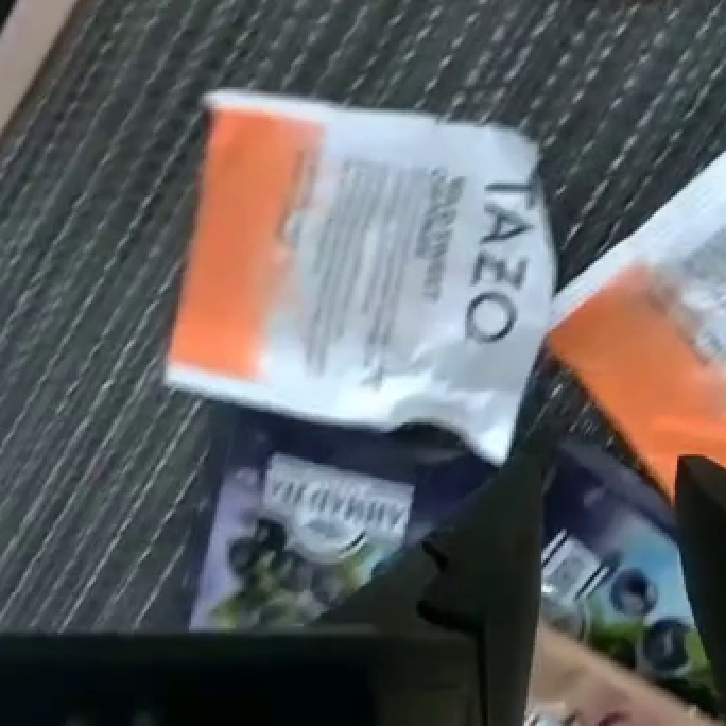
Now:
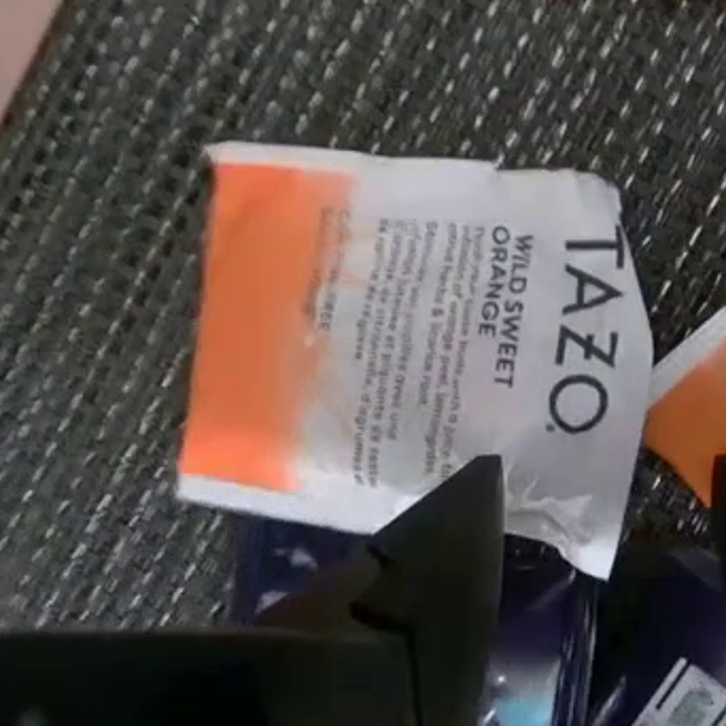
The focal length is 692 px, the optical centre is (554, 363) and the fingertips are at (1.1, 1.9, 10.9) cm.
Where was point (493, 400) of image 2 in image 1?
[422, 311]
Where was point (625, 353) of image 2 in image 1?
[530, 276]
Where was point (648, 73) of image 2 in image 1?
[572, 51]
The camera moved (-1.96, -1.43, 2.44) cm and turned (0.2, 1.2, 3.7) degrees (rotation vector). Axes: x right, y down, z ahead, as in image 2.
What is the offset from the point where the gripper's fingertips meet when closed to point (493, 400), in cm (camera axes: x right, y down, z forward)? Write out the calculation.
Match in image 1: (422, 311)
Lens distortion: small
With the camera's turn undone = (422, 311) rotated by (-0.2, -1.2, -3.7) degrees = (404, 322)
Disparity in x = 404 - 493 = -89 px
Pixels from centre = 404 - 554 = -150 px
Depth = (focal length × move right - pixels from centre × move ahead) / disparity = (692 × (-1.96) - (-150) × 2.44) / (-89) = (-1356.32 - (-366)) / (-89) = -990.32 / (-89) = 11.1 cm
Right of the camera = (x - centre x) × depth / focal length = (493 - 554) × 11.1 / 692 = -1.0 cm
Down from the camera = (y - centre y) × depth / focal length = (400 - 363) × 11.1 / 692 = 0.6 cm
Offset = (right, down, depth) - fingertips = (-1.0, 0.6, 11.1) - (1.1, 1.9, 10.9) = (-2.1, -1.3, 0.2) cm
Would closing now pinch that exact spot? maybe
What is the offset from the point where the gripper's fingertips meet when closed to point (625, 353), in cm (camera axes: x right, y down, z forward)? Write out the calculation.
Match in image 1: (530, 276)
Lens distortion: small
With the camera's turn undone = (530, 276) rotated by (-0.2, -1.2, -3.7) degrees = (510, 281)
Disparity in x = 510 - 625 = -115 px
Pixels from centre = 510 - 554 = -44 px
Depth = (focal length × move right - pixels from centre × move ahead) / disparity = (692 × (-1.96) - (-44) × 2.44) / (-115) = (-1356.32 - (-107.36)) / (-115) = -1248.96 / (-115) = 10.9 cm
Right of the camera = (x - centre x) × depth / focal length = (625 - 554) × 10.9 / 692 = 1.1 cm
Down from the camera = (y - centre y) × depth / focal length = (353 - 363) × 10.9 / 692 = -0.2 cm
Offset = (right, down, depth) - fingertips = (1.1, -0.2, 10.9) - (1.1, 1.9, 10.9) = (0.0, -2.1, 0.0) cm
Would closing now pinch that exact spot? no
